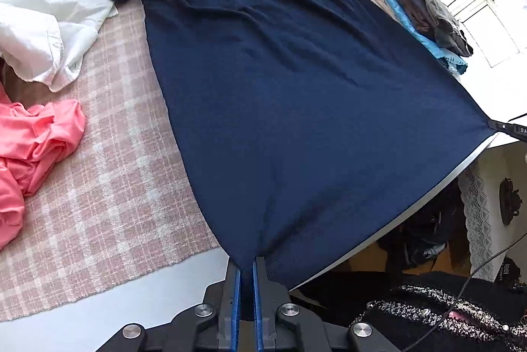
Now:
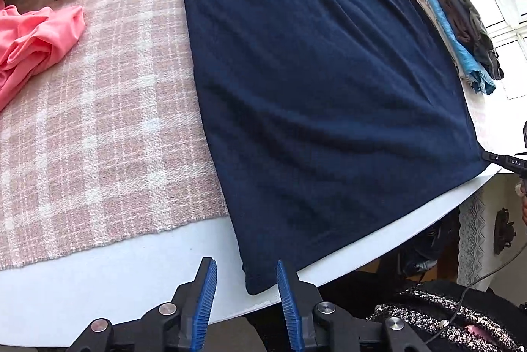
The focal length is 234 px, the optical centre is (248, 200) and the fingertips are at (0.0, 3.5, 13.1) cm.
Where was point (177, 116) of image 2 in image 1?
[169, 185]
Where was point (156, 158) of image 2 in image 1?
[161, 217]
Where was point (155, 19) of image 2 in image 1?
[137, 106]
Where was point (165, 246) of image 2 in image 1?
[177, 274]
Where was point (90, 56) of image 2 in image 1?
[97, 144]
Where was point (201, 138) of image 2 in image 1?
[188, 198]
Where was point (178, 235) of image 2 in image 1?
[184, 265]
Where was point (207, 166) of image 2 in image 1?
[196, 216]
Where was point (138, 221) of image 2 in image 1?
[156, 260]
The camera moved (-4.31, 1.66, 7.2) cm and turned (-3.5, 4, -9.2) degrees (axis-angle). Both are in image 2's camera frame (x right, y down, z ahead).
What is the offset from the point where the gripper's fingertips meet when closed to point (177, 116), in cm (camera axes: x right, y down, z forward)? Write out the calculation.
Same point in image 1: (169, 185)
Lens distortion: too large to triangulate
Depth by eye ≈ 15.9 cm
Right of the camera ≈ -5.2 cm
Down from the camera ≈ -6.2 cm
From the fingertips = (right, down, depth) - fingertips = (-5.2, -6.2, 15.9) - (0.0, 3.5, 13.1) = (-5.2, -9.7, 2.8) cm
If I closed now, would that point be between the fingertips? no
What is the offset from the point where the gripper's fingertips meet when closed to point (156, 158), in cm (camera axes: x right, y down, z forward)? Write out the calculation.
Same point in image 1: (161, 217)
Lens distortion: too large to triangulate
Depth by eye ≈ 15.5 cm
Right of the camera ≈ -6.5 cm
Down from the camera ≈ -3.0 cm
From the fingertips = (right, down, depth) - fingertips = (-6.5, -3.0, 15.5) - (0.0, 3.5, 13.1) = (-6.5, -6.5, 2.4) cm
If I closed now, would that point be between the fingertips? no
